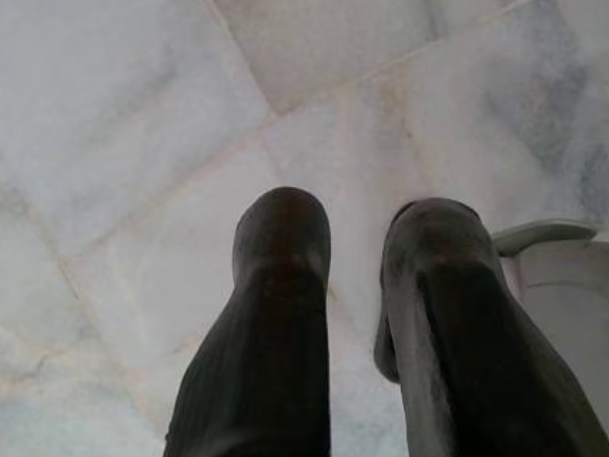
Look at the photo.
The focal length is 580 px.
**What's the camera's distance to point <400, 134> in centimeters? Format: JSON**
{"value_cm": 64.5}

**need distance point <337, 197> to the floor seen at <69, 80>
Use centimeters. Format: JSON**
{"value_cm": 32.9}

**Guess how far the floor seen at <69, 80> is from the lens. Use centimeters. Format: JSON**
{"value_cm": 65.3}

